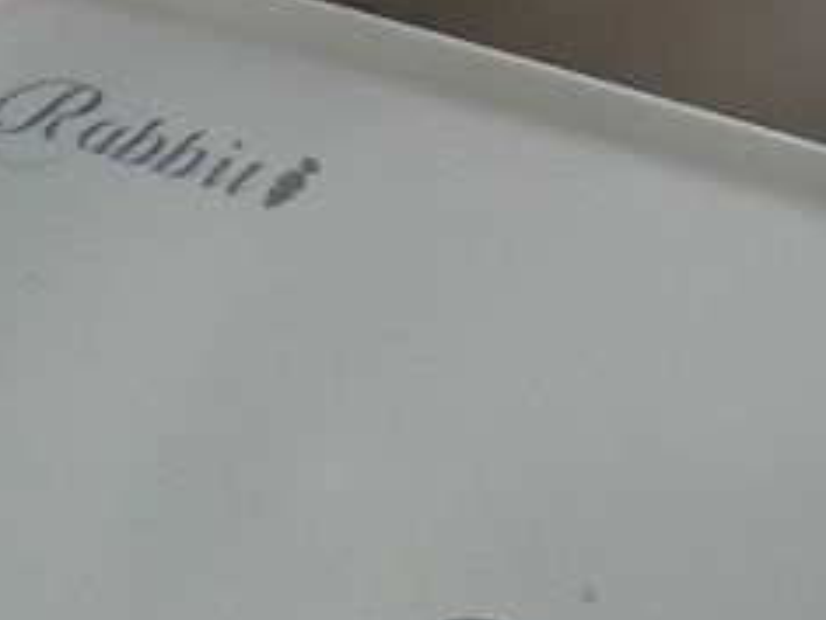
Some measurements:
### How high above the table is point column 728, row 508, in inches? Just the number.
0.0

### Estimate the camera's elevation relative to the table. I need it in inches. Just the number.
13.8

